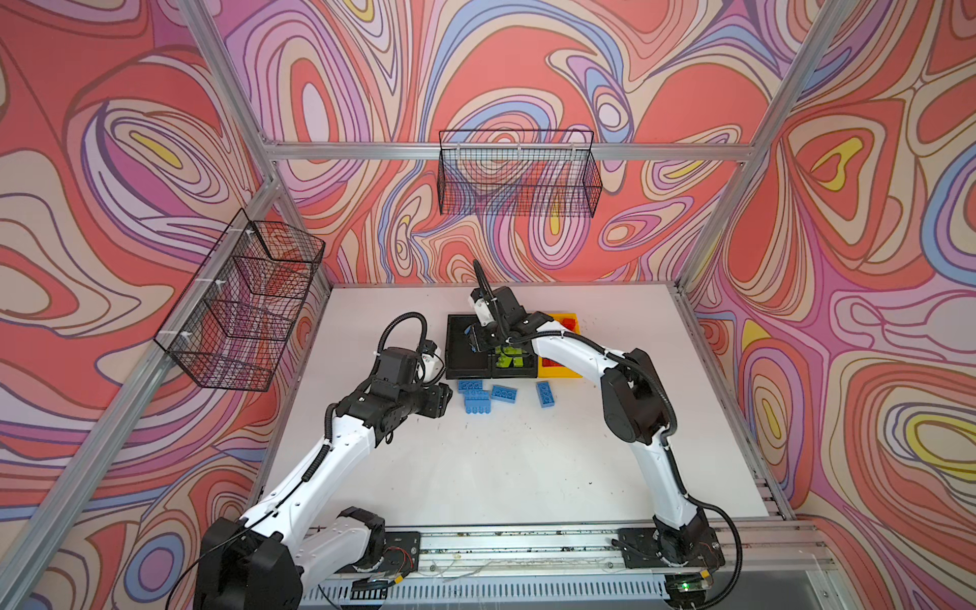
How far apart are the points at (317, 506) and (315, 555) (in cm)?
9.6
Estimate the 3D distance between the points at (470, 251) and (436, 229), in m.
0.131
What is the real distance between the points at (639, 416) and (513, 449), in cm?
39.4
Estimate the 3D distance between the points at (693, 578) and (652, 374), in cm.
45.2
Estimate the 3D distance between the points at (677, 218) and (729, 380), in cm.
49.1
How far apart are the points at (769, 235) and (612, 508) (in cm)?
73.7
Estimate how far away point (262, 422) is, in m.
0.924
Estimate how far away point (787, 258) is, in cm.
83.9
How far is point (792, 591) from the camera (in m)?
0.712
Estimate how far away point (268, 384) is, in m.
0.681
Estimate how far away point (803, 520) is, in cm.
81.3
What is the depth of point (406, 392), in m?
0.681
